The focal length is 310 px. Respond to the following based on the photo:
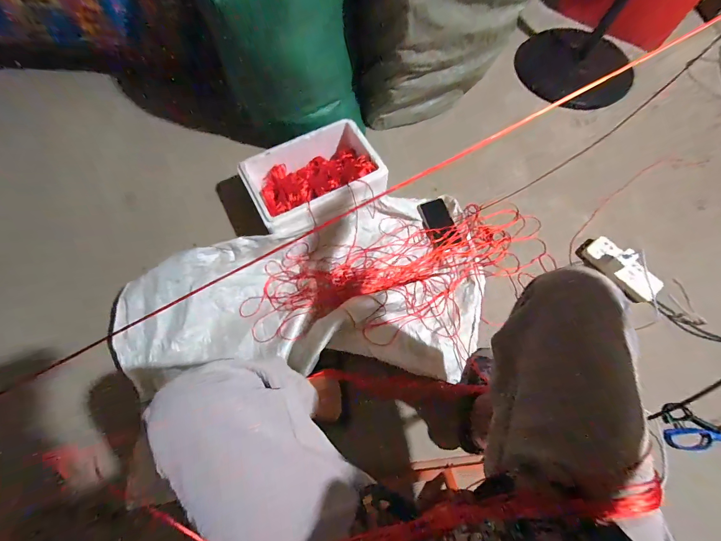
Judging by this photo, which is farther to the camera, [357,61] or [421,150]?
[421,150]

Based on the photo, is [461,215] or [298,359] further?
[461,215]

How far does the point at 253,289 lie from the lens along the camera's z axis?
0.827 meters

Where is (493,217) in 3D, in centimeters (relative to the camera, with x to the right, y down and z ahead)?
(39.2, -15.6, 92.2)

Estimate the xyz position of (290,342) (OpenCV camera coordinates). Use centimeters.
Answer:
(-17.1, 17.5, 76.5)

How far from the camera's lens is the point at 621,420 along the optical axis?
342 mm

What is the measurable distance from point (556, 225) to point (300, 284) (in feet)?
2.869

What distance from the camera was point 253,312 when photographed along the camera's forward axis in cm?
81.3

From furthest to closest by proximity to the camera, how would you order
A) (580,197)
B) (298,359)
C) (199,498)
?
1. (580,197)
2. (298,359)
3. (199,498)

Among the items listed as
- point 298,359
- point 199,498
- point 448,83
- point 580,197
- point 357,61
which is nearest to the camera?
point 199,498

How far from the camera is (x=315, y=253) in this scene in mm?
851

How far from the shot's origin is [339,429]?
25.98 inches

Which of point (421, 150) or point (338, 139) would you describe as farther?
point (421, 150)

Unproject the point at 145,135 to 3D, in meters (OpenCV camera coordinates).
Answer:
(-0.747, -0.468, 1.087)

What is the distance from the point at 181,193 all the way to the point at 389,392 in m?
1.024

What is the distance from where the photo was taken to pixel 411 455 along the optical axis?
2.290 feet

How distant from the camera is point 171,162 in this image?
1.142 metres

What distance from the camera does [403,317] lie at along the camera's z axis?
0.807 meters

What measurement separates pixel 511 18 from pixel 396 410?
99.1 centimetres

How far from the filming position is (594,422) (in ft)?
1.168

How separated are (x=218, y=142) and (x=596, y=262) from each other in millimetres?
1359

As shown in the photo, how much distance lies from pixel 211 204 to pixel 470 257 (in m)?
1.003

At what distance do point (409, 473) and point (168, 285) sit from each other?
71.0cm
